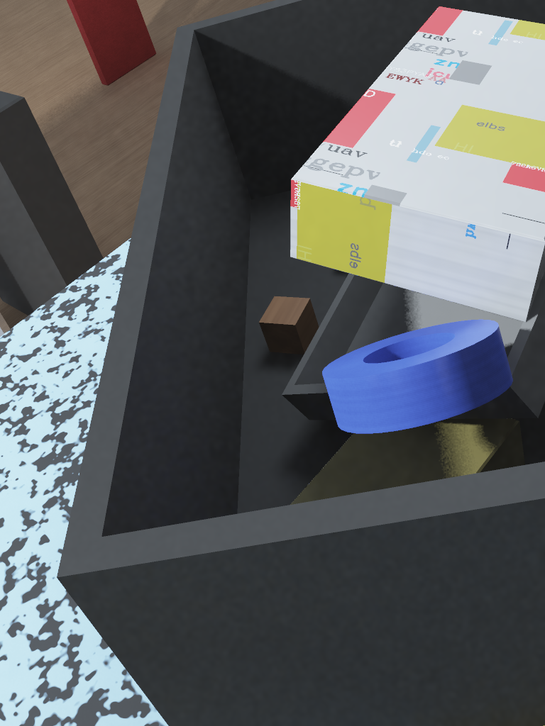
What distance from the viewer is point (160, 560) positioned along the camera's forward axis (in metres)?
0.235

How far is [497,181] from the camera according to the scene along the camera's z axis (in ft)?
1.047

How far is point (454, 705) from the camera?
0.940ft

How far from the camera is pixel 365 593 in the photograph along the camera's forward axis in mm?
244

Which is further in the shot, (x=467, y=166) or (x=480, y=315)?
(x=480, y=315)

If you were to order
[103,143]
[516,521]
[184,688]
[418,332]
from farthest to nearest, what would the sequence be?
[103,143]
[418,332]
[184,688]
[516,521]

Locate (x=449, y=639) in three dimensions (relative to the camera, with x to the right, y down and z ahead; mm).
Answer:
(52, 81, 260)

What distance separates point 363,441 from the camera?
36.1 cm

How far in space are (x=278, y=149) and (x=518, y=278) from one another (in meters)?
0.288

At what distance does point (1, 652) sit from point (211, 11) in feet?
9.983

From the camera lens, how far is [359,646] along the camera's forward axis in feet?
0.861

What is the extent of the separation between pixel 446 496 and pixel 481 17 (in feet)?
0.943

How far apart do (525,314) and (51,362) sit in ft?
0.998

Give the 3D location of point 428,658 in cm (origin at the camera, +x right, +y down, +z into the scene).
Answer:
(4.7, 8.9, 26.7)

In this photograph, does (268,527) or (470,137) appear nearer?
(268,527)

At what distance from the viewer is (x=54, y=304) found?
0.570 m

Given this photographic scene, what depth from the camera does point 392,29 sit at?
1.675 feet
